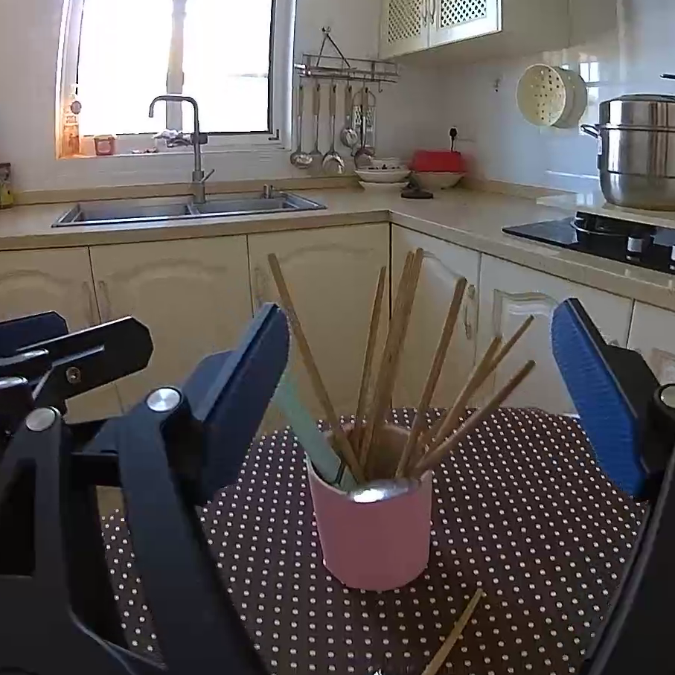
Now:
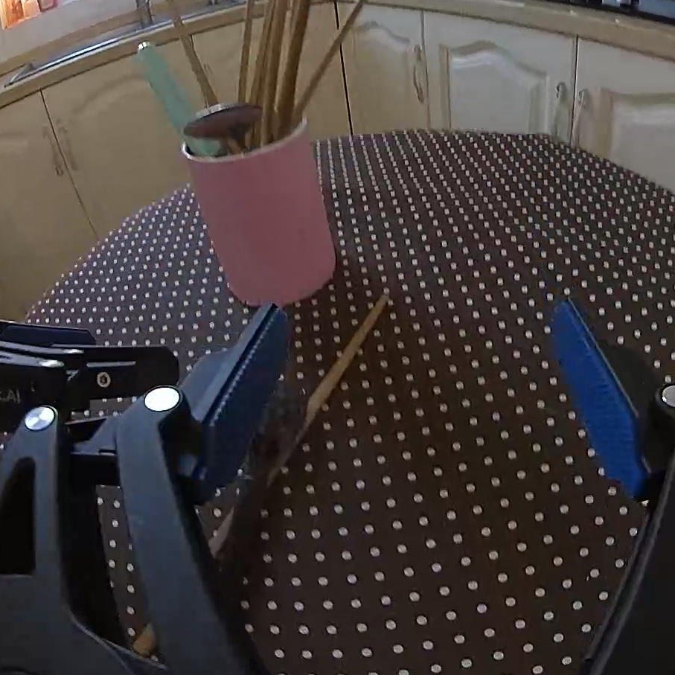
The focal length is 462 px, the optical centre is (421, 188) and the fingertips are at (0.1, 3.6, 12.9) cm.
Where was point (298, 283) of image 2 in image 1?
[397, 574]
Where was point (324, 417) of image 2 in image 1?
out of view
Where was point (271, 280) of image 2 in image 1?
[376, 574]
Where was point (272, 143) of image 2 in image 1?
[389, 482]
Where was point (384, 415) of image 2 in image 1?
out of view
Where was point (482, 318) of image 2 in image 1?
[565, 608]
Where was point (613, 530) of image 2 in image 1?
out of view
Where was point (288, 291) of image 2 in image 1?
[387, 579]
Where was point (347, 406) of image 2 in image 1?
out of view
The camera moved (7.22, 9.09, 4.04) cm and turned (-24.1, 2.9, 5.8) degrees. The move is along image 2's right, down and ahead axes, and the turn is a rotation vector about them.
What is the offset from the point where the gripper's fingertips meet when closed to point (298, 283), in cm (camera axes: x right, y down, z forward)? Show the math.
Same point in image 1: (397, 574)
Lens distortion: too large to triangulate
Depth ≈ 28.5 cm
Right of the camera ≈ -7.9 cm
Down from the camera ≈ 6.2 cm
From the fingertips = (right, down, depth) − fingertips = (-7.9, 6.2, 28.5) − (0.1, 3.6, 12.9) = (-8.0, 2.6, 15.6) cm
Between the fingers? no
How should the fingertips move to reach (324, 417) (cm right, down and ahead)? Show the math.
Same point in image 1: out of view, so can't triangulate
Depth ≈ 21.1 cm
Right of the camera ≈ -5.0 cm
Down from the camera ≈ 11.7 cm
From the fingertips = (right, down, depth) − fingertips = (-5.0, 11.7, 21.1) − (0.1, 3.6, 12.9) = (-5.1, 8.1, 8.2) cm
Between the fingers? no
